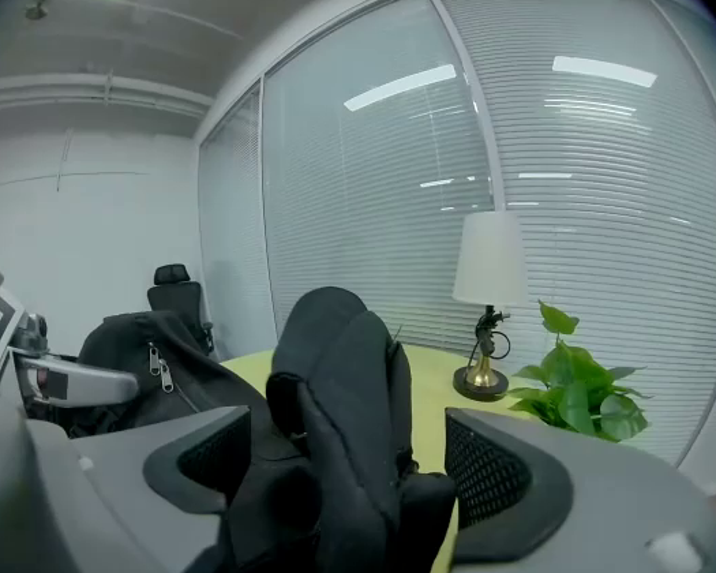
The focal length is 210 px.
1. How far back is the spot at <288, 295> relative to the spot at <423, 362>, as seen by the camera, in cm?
About 48.8 cm
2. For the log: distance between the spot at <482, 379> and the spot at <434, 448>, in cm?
About 20.4 cm
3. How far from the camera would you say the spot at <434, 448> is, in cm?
About 27.4 cm
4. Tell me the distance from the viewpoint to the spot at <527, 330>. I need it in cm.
About 54.6 cm
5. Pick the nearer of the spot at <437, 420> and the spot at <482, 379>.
The spot at <437, 420>
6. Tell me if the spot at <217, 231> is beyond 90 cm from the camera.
Yep
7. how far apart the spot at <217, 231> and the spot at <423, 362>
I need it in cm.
About 172.6 cm
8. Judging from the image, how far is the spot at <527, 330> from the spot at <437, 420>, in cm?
About 45.2 cm
